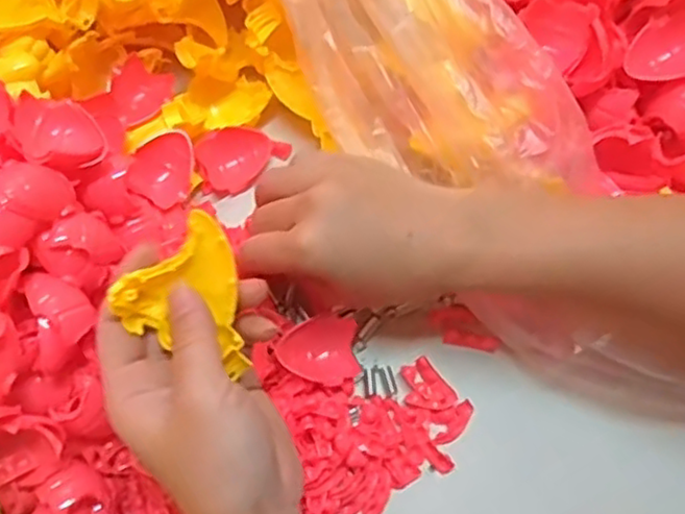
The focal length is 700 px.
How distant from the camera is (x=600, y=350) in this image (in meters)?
0.373

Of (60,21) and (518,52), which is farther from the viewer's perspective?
(60,21)

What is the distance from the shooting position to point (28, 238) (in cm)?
33.4

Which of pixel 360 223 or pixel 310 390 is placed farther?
pixel 310 390

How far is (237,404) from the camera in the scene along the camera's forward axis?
277 mm

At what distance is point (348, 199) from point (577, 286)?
0.118 metres

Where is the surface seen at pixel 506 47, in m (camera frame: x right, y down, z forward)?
(0.080, -0.103, 0.362)

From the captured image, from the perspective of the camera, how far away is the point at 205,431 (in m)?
0.270

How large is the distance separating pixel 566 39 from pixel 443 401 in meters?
0.214

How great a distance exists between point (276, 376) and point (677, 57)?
28.4cm

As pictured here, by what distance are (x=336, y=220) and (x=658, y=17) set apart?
224mm

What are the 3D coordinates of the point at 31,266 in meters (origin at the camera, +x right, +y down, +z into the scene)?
(-0.158, 0.005, 0.344)

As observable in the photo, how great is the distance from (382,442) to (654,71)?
25.6 centimetres

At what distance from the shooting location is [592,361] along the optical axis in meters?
0.380

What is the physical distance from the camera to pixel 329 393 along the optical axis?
1.273ft

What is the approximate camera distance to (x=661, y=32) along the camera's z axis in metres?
0.412

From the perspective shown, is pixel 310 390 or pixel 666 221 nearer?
pixel 666 221

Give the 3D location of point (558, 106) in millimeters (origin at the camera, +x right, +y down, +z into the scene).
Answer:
(106, -73, 362)

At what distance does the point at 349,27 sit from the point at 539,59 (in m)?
0.101

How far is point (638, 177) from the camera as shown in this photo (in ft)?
1.314

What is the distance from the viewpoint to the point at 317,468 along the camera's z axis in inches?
14.57
